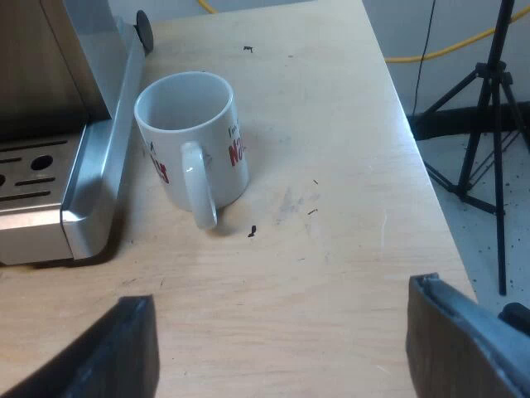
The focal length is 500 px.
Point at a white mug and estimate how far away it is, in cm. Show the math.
Position in the image: (185, 112)
Endpoints: (173, 75), (222, 207)
Span in the image = √((222 − 173)² + (207 − 75)²) = 141 px
Actual span ≈ 12.2 cm
Depth = focal length × actual span ÷ span in the image = 500 × 12.2 ÷ 141 = 43.3 cm
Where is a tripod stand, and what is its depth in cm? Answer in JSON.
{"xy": [492, 74], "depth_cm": 109.4}
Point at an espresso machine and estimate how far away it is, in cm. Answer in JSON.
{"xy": [72, 58], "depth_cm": 43.4}
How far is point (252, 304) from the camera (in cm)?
38.7
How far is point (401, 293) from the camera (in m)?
0.381
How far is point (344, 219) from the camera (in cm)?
43.5
